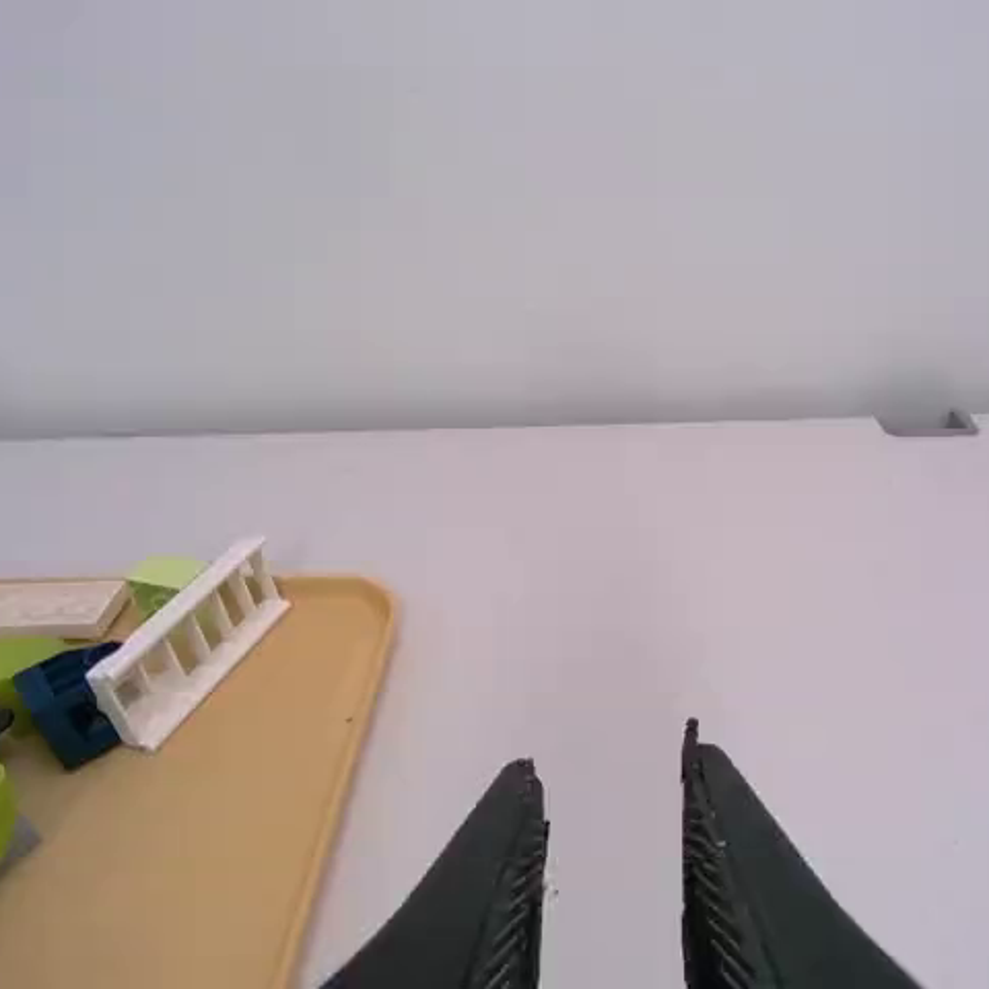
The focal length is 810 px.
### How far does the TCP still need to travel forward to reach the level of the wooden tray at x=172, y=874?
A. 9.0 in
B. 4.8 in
B

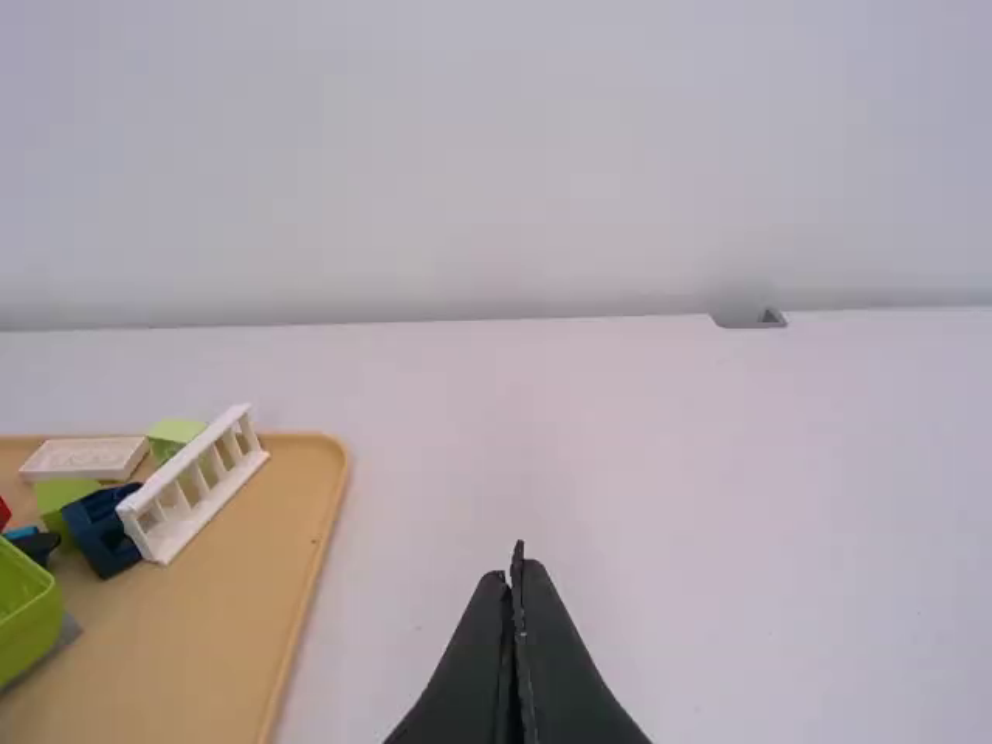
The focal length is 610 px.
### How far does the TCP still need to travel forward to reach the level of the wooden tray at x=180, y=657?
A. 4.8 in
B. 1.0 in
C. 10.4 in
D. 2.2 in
A

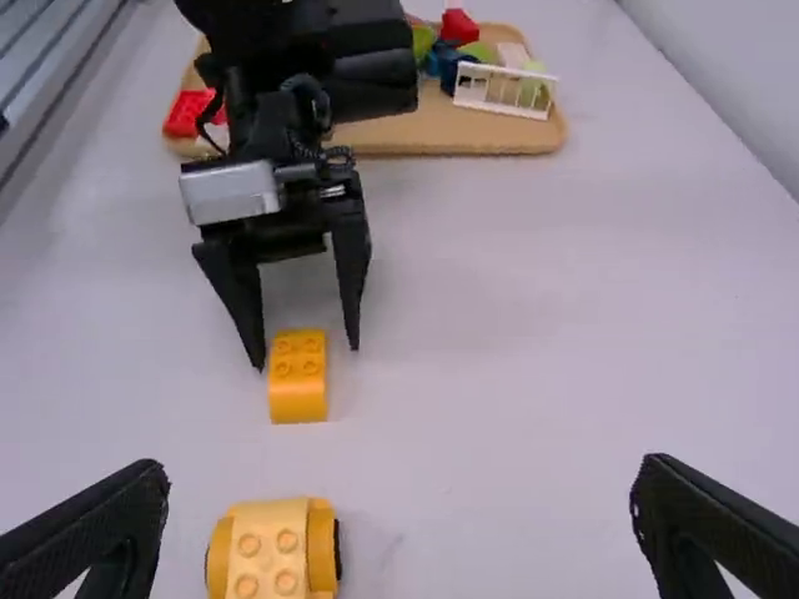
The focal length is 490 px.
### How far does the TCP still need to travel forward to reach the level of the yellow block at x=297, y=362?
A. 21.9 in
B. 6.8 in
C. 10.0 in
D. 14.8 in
B

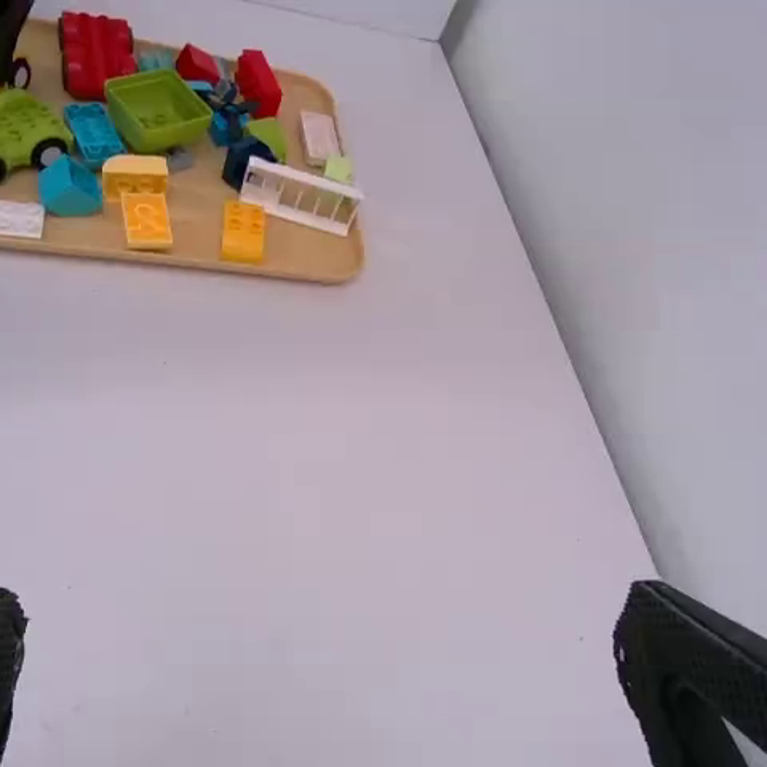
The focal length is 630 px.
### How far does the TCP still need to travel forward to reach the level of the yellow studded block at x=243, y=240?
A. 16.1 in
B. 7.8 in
A

